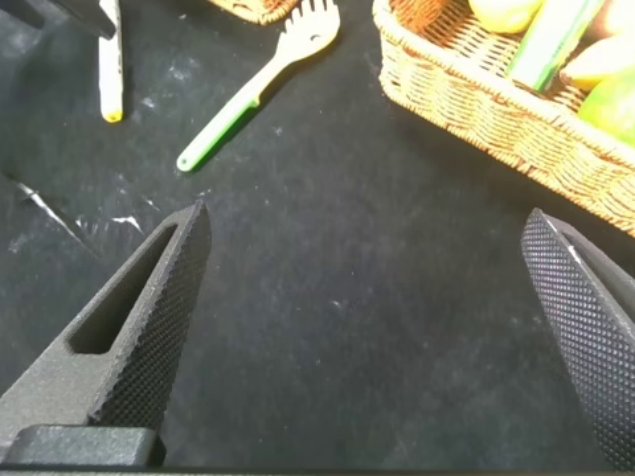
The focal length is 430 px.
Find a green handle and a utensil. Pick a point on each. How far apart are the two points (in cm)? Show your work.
Green handle: pixel (248, 98), depth ≈ 33.0 cm
Utensil: pixel (312, 25), depth ≈ 34.7 cm
Difference across the image ≈ 8.2 cm
Depth difference = 34.7 − 33.0 = 1.7 cm
Distance = √(difference across the image² + depth difference²) = √(8.2² + 1.7²) = 8.4 cm
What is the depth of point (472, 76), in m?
0.238
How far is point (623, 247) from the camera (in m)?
0.260
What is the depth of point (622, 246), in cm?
26.0
